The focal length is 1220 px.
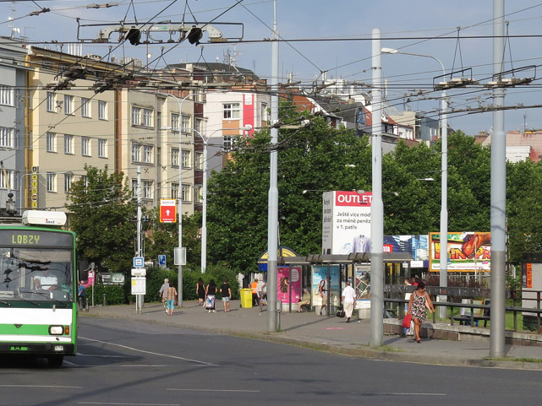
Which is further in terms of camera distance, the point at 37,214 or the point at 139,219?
the point at 139,219

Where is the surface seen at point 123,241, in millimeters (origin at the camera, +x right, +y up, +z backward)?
(-8421, -2214, -69309)

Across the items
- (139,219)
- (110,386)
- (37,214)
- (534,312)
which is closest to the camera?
(110,386)

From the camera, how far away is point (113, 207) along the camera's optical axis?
6916 centimetres

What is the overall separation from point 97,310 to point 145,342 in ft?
97.3

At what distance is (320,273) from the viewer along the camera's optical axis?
53.9 metres

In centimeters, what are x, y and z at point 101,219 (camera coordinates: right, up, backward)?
(-964, -96, -6902)

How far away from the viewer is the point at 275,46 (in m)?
38.1

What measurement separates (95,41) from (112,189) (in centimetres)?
5065

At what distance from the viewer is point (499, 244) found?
88.8 feet

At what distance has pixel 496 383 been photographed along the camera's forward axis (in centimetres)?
2216

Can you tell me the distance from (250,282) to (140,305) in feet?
56.5

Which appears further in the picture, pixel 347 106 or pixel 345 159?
pixel 345 159

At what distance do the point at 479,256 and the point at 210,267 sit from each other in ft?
67.1

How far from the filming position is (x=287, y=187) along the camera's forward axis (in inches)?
2989

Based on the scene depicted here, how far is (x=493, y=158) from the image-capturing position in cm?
2758

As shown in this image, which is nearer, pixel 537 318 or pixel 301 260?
pixel 537 318

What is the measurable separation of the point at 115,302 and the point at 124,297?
2.17 feet

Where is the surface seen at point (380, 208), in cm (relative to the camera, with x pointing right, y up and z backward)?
(275, -15, -3093)

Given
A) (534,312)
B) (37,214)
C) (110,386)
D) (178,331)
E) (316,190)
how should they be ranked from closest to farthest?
(110,386)
(37,214)
(534,312)
(178,331)
(316,190)

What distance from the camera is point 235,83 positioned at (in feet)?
78.9

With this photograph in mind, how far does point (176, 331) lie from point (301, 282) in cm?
1279

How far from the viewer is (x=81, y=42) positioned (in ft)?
65.2
